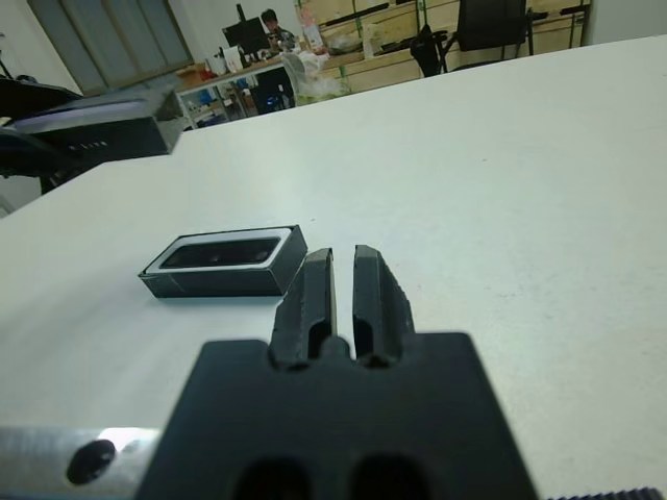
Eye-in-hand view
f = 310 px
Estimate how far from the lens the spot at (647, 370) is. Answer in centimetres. The distance between the lens and the spot at (647, 370) is 10.6 centimetres.
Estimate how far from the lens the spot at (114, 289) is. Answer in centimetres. The distance between the lens and the spot at (114, 289) is 24.7 centimetres.
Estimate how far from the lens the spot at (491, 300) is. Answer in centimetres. The distance between the lens and the spot at (491, 300) is 14.7 centimetres.
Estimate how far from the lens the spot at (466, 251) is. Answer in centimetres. The distance between the lens and the spot at (466, 251) is 17.9 centimetres.
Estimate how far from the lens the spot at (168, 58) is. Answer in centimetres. The distance between the lens and the spot at (168, 58) is 400.6 centimetres.
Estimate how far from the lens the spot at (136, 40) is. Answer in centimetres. The distance between the lens and the spot at (136, 40) is 364.1 centimetres.
